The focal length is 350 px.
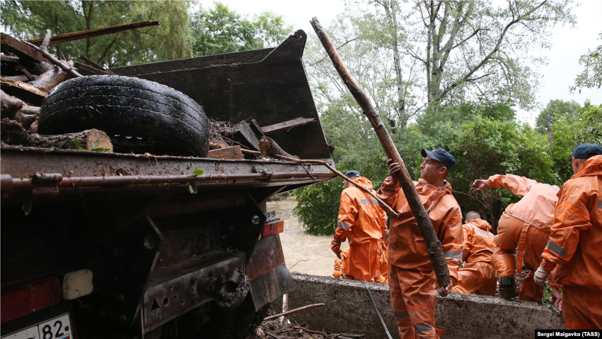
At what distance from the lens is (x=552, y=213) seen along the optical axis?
3.24 metres

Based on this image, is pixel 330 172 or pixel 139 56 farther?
pixel 139 56

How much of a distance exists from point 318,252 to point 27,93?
27.8ft

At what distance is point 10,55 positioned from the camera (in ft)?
8.92

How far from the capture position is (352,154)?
13.1 m

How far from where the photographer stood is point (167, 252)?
6.68 ft

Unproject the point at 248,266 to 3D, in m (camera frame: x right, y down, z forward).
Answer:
(-0.36, 0.67, 2.40)

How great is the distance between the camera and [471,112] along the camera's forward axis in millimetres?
11984

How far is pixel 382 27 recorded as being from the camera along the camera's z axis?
1555 centimetres

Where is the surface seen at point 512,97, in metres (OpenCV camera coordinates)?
(7.92, -2.67, 12.97)

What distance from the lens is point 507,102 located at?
1189 centimetres

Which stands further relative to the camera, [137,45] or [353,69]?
[353,69]

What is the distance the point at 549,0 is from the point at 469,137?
10.6 m

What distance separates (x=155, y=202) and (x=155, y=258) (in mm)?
299

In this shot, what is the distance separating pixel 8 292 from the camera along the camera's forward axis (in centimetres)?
119

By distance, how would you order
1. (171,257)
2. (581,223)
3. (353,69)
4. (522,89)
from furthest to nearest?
(353,69) > (522,89) > (581,223) > (171,257)

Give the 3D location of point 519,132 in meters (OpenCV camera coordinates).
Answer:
(4.94, -0.84, 7.85)

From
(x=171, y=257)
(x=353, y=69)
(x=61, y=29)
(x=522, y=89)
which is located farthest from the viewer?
(x=353, y=69)

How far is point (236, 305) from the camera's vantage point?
1925mm

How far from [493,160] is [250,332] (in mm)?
7258

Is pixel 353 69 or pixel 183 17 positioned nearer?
pixel 183 17

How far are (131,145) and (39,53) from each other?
6.63ft

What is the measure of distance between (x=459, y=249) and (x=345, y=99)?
1432 centimetres
